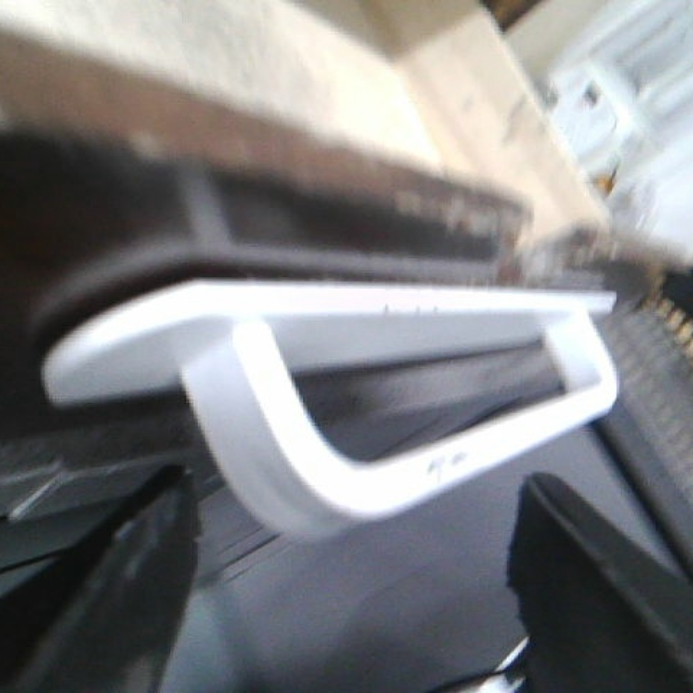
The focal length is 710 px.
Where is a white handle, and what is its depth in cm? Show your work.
Pixel: (220, 338)
Edges: (327, 535), (331, 285)
Size in the image = sqrt((331 - 327)**2 + (535 - 285)**2) = 250 px
True size ~ 3.6 cm
Depth = focal length * true size / size in the image = 710 * 3.6 / 250 = 10.2 cm
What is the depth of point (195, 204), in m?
0.069
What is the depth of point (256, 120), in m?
0.072
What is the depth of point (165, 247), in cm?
7.6
